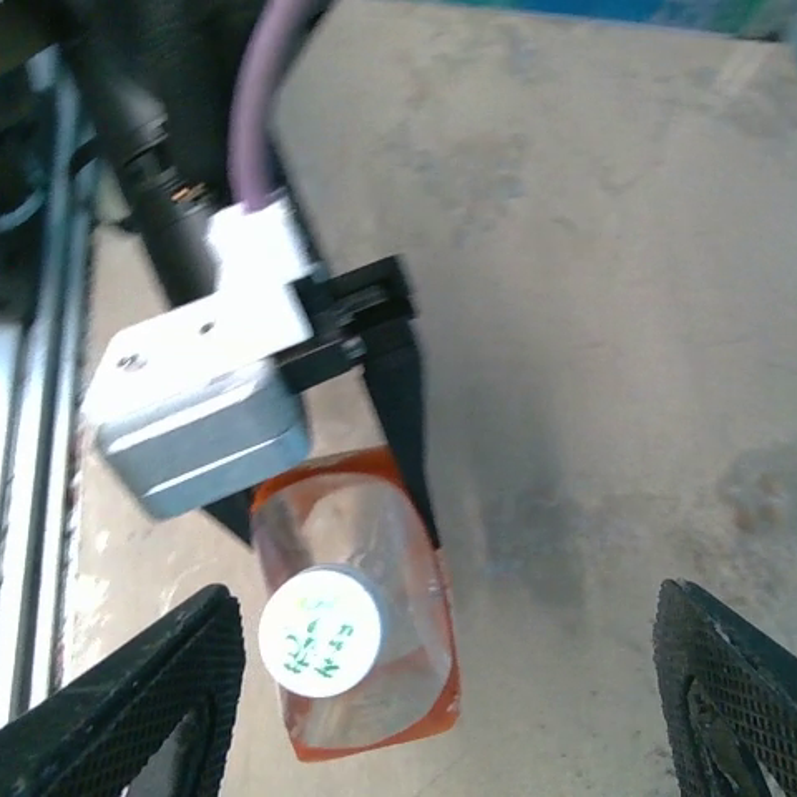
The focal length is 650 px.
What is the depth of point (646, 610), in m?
0.446
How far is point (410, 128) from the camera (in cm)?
56.5
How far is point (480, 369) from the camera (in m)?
0.490
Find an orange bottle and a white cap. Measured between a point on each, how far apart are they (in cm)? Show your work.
Orange bottle: pixel (357, 635), depth ≈ 15.3 cm
White cap: pixel (319, 623), depth ≈ 15.3 cm
Gap across the image ≈ 0.9 cm
Depth gap = 15.3 - 15.3 = 0.0 cm
Straight-line distance = √(gap across the image² + depth gap²) = √(0.9² + 0.0²) = 0.9 cm
